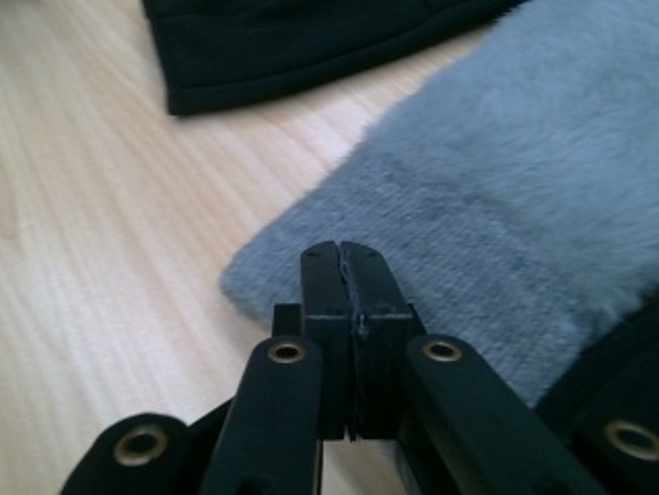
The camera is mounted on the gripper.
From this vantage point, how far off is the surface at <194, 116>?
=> About 0.175 meters.
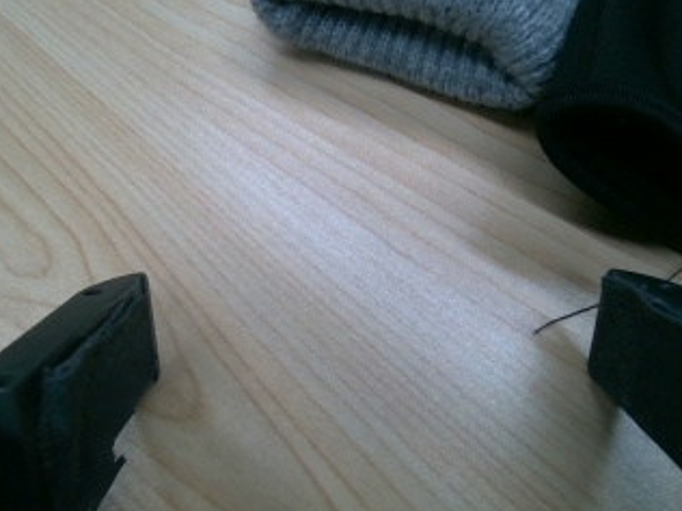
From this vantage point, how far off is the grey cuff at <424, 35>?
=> About 0.127 meters.
